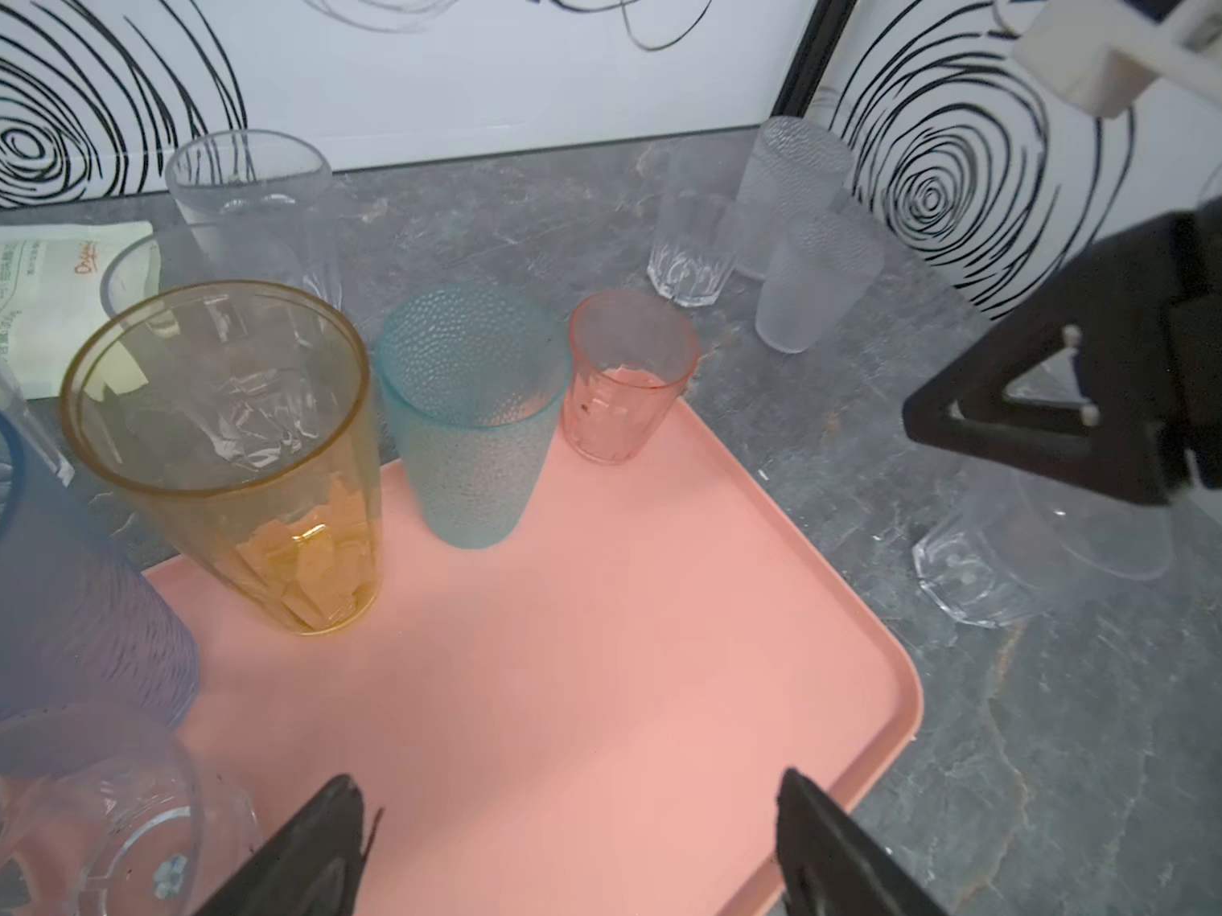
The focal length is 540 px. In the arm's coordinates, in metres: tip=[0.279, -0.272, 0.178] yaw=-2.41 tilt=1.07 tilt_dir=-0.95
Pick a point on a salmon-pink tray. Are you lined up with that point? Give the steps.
Salmon-pink tray: pixel (579, 688)
Going straight down, the gripper lands at: (493, 850)
Error right in the picture ≈ 0.040 m
Error up in the picture ≈ 0.065 m
Picture right, in the arm's axes = (cos(yaw), sin(yaw)) = (cos(-2.41), sin(-2.41)) = (-0.744, -0.668)
Picture up, in the arm's axes = (-sin(yaw), cos(yaw)) = (0.668, -0.744)
Move = error right · picture right + error up · picture up = 0.040 · (-0.744, -0.668) + 0.065 · (0.668, -0.744) = (0.014, -0.075) m
Goal = tip + move = (0.279, -0.272) + (0.014, -0.075) = (0.293, -0.347) m
Length of the move = √(0.014² + (-0.075)²) = 0.076 m
Lined up (within 0.02 m)? 0.076 ≥ 0.02, so no
